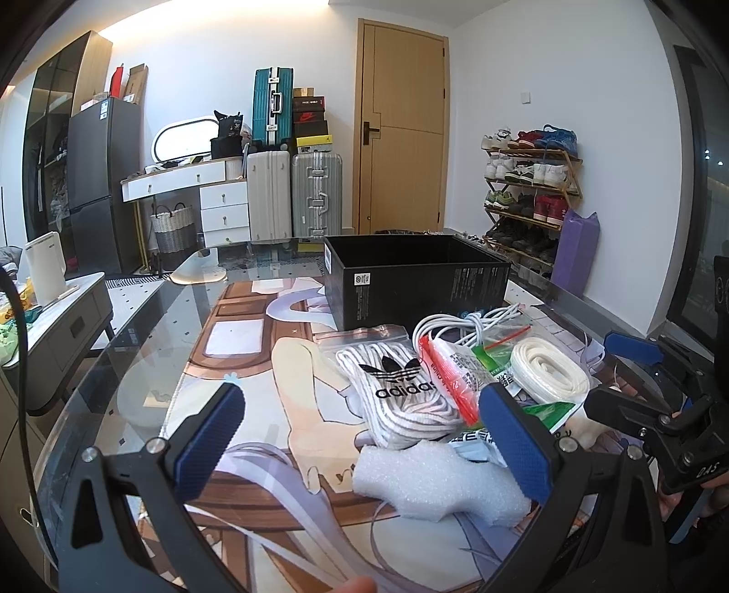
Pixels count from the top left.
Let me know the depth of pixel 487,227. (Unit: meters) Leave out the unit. 2.119
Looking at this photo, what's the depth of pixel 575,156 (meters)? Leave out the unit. 1.077
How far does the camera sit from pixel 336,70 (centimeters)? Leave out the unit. 176.9
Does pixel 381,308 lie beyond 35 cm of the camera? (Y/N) N
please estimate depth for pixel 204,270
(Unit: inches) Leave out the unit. 17.2
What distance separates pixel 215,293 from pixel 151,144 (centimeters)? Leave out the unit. 236.7
